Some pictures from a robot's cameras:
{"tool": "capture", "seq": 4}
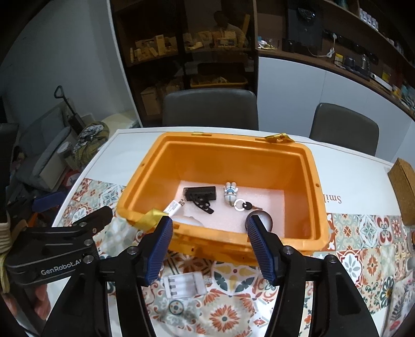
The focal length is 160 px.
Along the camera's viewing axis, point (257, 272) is two hundred fifty-nine millimetres out.
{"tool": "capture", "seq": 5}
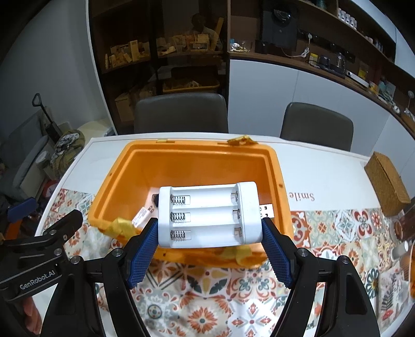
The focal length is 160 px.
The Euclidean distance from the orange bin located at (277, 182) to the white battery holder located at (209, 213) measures one hundred fifty-five millimetres.
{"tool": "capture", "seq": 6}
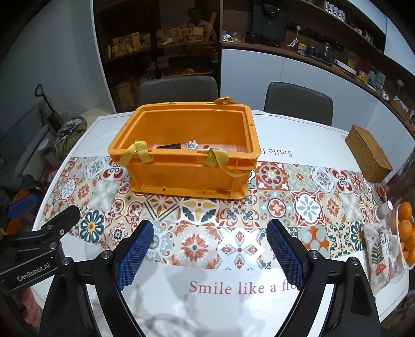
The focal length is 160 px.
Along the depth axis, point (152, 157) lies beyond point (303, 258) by two hundred millimetres.
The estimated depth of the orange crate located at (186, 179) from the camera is three hundred thirty-eight millimetres.
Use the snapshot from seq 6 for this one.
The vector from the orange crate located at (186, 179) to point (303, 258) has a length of two hundred ninety-one millimetres.
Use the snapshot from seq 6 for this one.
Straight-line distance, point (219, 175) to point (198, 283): two hundred eighteen millimetres.
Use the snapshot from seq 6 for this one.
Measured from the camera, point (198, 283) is two hundred sixty-one millimetres away.
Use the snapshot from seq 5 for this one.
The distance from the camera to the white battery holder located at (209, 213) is one hundred sixteen millimetres.
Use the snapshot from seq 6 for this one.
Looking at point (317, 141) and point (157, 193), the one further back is point (317, 141).
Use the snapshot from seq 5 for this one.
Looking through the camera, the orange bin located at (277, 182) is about two hundred twenty-nine millimetres away.
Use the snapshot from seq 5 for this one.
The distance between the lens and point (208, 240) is one hundred ten millimetres.
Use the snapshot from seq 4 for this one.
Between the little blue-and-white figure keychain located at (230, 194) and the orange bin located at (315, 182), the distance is one hundred seventy-five millimetres.
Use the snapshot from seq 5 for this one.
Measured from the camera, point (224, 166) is three hundred sixteen millimetres away.
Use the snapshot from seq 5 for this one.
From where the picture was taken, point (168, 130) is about six hundred seven millimetres away.
